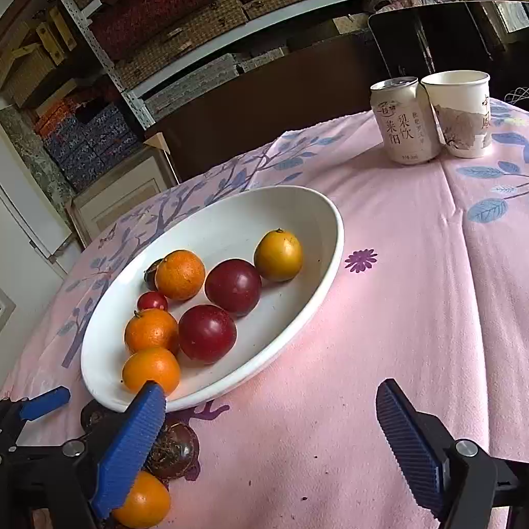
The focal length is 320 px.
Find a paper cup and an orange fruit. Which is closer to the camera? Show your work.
Paper cup: at (459, 94), depth ≈ 20.6 cm
Orange fruit: at (180, 273), depth ≈ 26.2 cm
Compare the depths: 20.6 < 26.2
Closer to the camera: paper cup
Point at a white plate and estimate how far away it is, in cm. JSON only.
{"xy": [228, 229], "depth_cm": 33.9}
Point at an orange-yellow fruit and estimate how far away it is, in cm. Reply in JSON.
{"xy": [154, 363], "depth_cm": 18.8}
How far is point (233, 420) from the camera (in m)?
0.18
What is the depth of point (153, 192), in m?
1.17
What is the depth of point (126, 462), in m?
0.08
